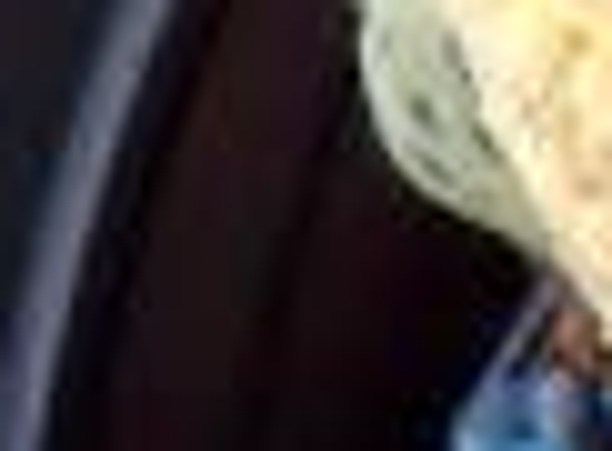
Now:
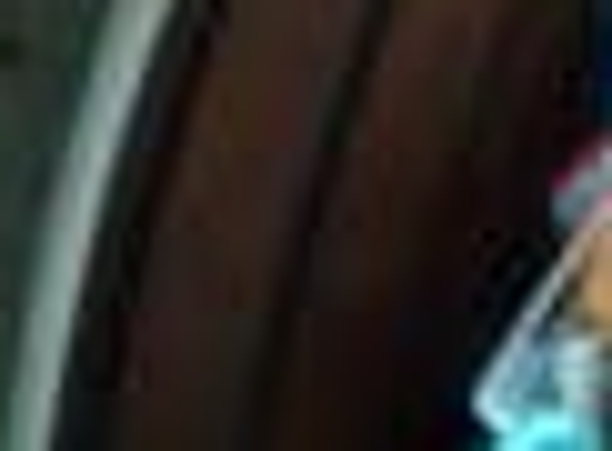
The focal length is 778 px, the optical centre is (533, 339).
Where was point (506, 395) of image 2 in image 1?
[483, 434]
